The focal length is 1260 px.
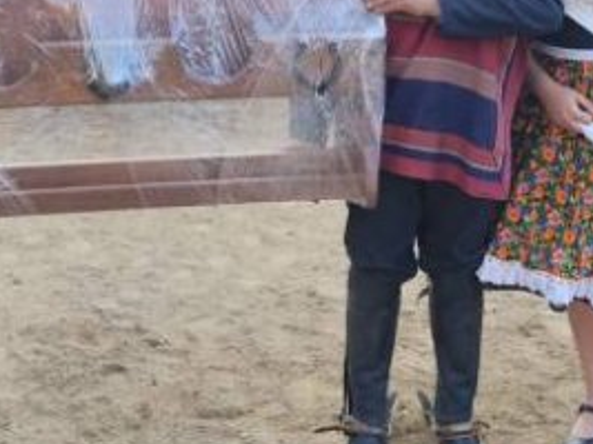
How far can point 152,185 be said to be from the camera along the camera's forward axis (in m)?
2.43

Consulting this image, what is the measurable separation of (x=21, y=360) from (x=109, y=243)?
1164 millimetres

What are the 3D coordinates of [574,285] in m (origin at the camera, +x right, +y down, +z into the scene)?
(0.61, 0.14, 2.84)

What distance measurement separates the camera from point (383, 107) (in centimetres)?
252

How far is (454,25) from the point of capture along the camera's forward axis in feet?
8.21

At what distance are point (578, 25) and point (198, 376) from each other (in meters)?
1.57

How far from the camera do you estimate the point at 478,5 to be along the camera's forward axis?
250 centimetres

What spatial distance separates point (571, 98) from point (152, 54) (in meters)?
0.95

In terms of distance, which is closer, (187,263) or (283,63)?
(283,63)

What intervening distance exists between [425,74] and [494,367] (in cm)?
142

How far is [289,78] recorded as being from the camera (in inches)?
97.0

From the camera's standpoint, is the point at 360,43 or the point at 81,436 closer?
the point at 360,43

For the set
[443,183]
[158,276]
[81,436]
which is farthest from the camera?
[158,276]

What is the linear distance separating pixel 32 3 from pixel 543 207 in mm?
1235

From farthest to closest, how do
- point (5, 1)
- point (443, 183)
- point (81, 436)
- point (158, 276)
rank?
point (158, 276) > point (81, 436) > point (443, 183) > point (5, 1)

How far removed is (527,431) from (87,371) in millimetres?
1279

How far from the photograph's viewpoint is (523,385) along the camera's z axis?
3.65 meters

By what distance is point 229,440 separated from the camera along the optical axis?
3.31 m

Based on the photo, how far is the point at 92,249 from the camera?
4837mm

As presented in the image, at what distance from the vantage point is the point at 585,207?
112 inches

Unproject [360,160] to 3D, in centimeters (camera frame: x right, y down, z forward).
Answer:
(13, -12, 252)

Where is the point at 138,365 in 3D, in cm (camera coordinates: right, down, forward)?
(-47, 43, 378)
